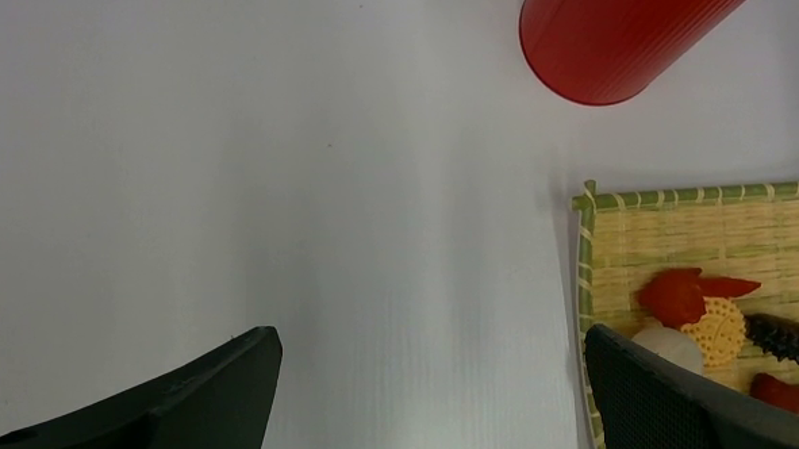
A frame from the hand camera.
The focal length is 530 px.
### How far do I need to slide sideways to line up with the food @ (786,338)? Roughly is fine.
Approximately 23 cm right.

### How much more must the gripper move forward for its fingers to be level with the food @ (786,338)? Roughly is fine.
About 10 cm along the axis.

